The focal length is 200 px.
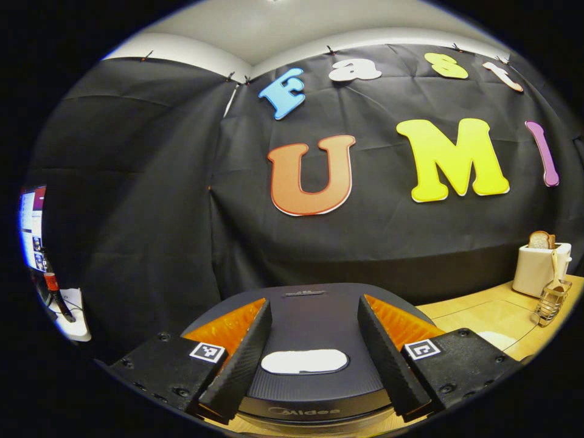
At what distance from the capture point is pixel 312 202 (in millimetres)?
567

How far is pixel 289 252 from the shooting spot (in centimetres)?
58.4

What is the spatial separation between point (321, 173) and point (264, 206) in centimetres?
22.1

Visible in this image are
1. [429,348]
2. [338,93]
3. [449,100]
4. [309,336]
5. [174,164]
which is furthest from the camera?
[174,164]

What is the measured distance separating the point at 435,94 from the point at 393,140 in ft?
0.984

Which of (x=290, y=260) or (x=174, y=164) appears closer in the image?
(x=290, y=260)

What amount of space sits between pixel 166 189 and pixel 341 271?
703 millimetres

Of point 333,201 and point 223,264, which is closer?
point 333,201

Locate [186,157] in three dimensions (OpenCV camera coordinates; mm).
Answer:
(-452, -286, 685)

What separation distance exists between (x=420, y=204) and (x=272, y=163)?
0.501 meters

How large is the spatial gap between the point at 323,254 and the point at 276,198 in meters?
0.252

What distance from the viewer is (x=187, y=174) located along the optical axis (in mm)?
685

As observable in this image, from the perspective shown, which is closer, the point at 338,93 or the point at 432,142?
the point at 432,142

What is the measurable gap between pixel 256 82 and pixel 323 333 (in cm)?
120.8

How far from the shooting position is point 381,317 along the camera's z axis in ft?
0.335

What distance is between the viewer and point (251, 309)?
129 millimetres

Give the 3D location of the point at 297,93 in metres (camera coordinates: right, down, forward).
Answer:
(0.002, -0.617, 0.669)

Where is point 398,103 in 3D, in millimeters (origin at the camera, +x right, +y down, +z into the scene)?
(335, -443, 457)

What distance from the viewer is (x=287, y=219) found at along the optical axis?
596 millimetres

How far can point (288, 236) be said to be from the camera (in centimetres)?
58.6

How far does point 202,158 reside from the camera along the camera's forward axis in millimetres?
738

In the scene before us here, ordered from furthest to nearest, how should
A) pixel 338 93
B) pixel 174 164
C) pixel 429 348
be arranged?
pixel 174 164 → pixel 338 93 → pixel 429 348

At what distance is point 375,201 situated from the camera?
48.9 cm
